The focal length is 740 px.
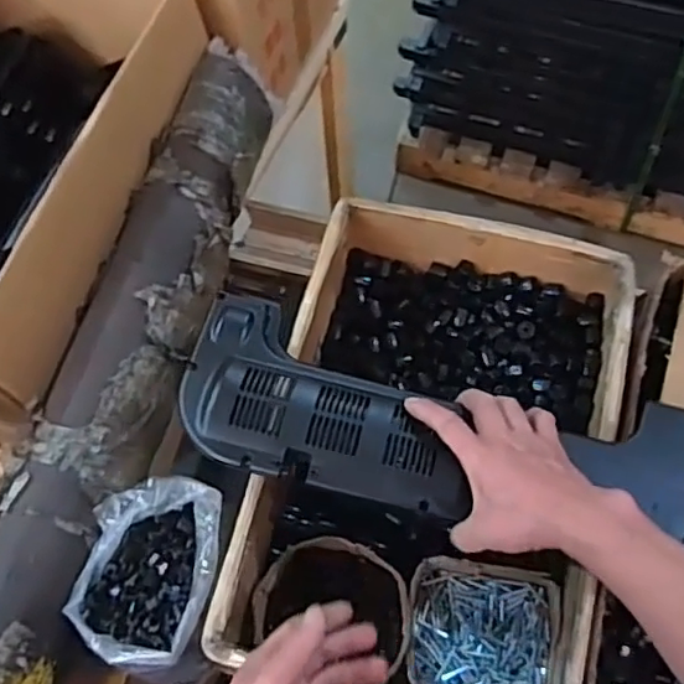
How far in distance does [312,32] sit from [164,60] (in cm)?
37.4

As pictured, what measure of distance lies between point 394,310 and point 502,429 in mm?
358

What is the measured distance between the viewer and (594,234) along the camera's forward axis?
1.878 meters

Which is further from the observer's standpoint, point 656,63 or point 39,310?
point 656,63

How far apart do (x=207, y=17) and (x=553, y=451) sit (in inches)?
27.31

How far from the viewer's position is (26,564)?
0.700m

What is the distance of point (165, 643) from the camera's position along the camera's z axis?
0.688m

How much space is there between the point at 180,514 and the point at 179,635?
12.3 centimetres

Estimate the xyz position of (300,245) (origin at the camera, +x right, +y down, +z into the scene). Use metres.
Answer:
(-0.063, -0.145, 1.144)

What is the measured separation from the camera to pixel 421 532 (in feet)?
2.656

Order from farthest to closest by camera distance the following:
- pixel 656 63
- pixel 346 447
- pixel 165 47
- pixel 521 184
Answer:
pixel 521 184, pixel 656 63, pixel 165 47, pixel 346 447

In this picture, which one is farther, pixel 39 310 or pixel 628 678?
pixel 39 310

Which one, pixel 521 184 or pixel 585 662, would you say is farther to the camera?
pixel 521 184

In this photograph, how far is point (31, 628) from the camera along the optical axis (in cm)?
69.1

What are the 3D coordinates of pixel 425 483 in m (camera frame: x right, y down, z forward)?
(0.074, 0.125, 0.641)

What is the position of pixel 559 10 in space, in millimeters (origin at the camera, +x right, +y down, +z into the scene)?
(470, -711, 1631)

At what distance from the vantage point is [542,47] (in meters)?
1.703

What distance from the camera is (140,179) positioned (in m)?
0.901

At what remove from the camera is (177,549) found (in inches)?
28.97

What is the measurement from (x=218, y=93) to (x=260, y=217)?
0.226 meters

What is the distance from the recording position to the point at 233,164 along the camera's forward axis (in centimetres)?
90.2

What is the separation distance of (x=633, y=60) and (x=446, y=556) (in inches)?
50.19

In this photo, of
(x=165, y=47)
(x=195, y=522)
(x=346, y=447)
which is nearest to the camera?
(x=346, y=447)
